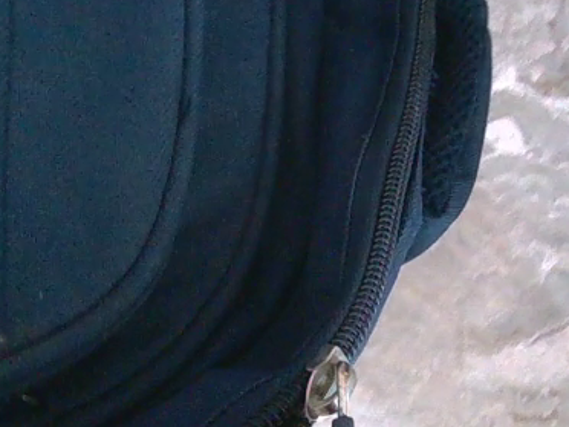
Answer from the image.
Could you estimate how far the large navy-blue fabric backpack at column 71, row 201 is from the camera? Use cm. 14.4 centimetres
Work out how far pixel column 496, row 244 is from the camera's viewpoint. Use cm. 28.4 centimetres
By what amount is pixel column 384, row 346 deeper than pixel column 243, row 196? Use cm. 7.3 centimetres
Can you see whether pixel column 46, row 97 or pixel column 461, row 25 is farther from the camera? pixel column 461, row 25
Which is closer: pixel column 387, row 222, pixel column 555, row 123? pixel column 387, row 222
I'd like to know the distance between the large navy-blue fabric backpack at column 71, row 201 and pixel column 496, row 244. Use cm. 20.7 centimetres
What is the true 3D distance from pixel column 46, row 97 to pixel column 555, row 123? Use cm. 27.4 centimetres
